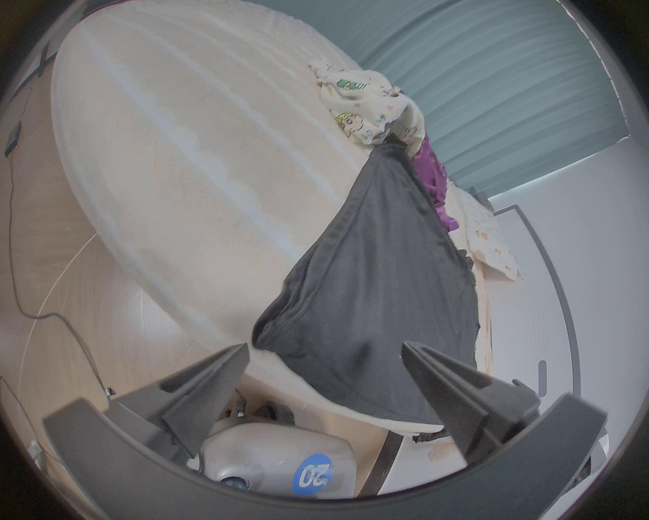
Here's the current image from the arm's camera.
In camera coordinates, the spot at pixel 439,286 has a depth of 26.8 centimeters.
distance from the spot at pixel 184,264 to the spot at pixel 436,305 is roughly 30.7 centimeters
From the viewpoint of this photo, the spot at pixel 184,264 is 7.8 centimeters away.
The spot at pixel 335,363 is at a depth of 11.6 centimeters.
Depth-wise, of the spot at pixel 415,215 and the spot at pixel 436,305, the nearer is the spot at pixel 436,305.
